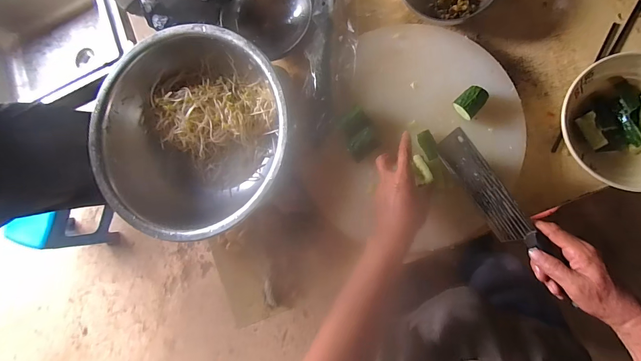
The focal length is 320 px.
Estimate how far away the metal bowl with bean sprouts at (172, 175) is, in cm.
59.9
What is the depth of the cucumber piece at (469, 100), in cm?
52.7
